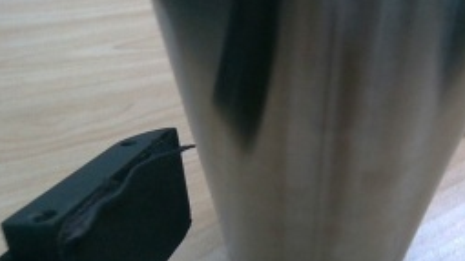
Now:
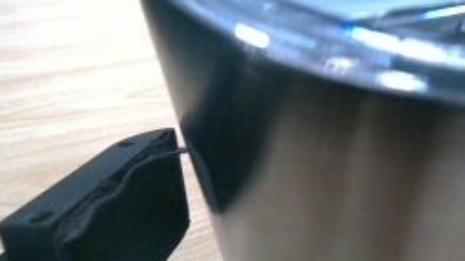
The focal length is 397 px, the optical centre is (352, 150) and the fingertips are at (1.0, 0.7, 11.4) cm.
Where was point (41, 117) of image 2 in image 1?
[31, 65]
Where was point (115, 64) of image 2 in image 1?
[105, 18]
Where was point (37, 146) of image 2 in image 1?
[30, 90]
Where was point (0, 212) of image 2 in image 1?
out of view
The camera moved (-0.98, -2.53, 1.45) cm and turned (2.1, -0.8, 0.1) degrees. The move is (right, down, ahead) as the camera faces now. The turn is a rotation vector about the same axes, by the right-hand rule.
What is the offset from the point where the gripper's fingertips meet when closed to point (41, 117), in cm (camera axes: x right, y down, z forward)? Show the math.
Match in image 1: (31, 65)
Lens distortion: small
Without the rotation = (31, 65) rotated by (-2.1, 0.8, -0.1) degrees = (42, 81)
Parallax in y = 81 - 117 = -36 px
Pixels from centre = 81 - 150 = -69 px
Depth = (focal length · move down - pixels from centre · move ahead) / parallax = (397 · (-2.53) - (-69) · 1.45) / (-36) = (-1004.41 - (-100.05)) / (-36) = -904.36 / (-36) = 25.1 cm
Right of the camera ≈ -19.9 cm
Down from the camera ≈ -2.1 cm
Offset = (right, down, depth) - fingertips = (-19.9, -2.1, 25.1) - (1.0, 0.7, 11.4) = (-20.9, -2.8, 13.7) cm
Between the fingers? no
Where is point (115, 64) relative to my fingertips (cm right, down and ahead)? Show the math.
Match in image 1: (105, 18)
Lens distortion: small
Without the rotation = (105, 18) rotated by (-2.1, 0.8, -0.1) degrees = (115, 35)
Parallax in y = 35 - 64 = -29 px
Pixels from centre = 35 - 150 = -115 px
Depth = (focal length · move down - pixels from centre · move ahead) / parallax = (397 · (-2.53) - (-115) · 1.45) / (-29) = (-1004.41 - (-166.75)) / (-29) = -837.66 / (-29) = 28.9 cm
Right of the camera ≈ -17.4 cm
Down from the camera ≈ -6.2 cm
Offset = (right, down, depth) - fingertips = (-17.4, -6.2, 28.9) - (1.0, 0.7, 11.4) = (-18.4, -6.9, 17.5) cm
Between the fingers? no
